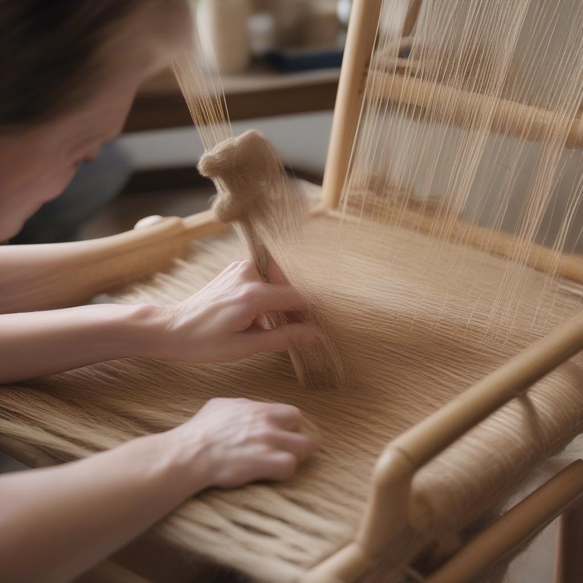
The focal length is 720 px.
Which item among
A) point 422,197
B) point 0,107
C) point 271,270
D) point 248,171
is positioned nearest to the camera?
point 0,107

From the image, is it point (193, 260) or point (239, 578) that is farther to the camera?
point (193, 260)

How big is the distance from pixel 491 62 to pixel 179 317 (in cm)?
43

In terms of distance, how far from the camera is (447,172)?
815mm

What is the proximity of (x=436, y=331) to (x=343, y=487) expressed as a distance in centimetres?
24

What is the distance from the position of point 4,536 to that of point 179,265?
452 millimetres

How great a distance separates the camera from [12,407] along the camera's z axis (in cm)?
64

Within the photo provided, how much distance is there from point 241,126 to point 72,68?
178 cm

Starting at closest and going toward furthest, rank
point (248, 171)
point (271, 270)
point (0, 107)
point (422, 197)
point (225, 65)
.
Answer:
point (0, 107) < point (248, 171) < point (271, 270) < point (422, 197) < point (225, 65)

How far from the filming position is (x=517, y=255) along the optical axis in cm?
80

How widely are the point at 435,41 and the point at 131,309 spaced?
44 centimetres

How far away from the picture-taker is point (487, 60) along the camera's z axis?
773 mm

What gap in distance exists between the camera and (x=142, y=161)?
2178 mm

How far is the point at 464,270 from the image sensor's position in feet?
2.70

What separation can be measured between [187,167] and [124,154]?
22 cm

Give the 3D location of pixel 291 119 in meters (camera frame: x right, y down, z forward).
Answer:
(0.00, -0.59, 2.46)

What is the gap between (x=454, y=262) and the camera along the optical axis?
32.7 inches

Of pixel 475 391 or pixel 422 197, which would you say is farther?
pixel 422 197

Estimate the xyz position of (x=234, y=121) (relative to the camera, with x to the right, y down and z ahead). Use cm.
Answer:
(-14, -42, 176)

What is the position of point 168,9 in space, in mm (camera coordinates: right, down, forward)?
(-88, -202, 513)

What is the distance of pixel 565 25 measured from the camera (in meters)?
0.73

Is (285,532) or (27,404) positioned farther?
(27,404)

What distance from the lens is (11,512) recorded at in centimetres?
47
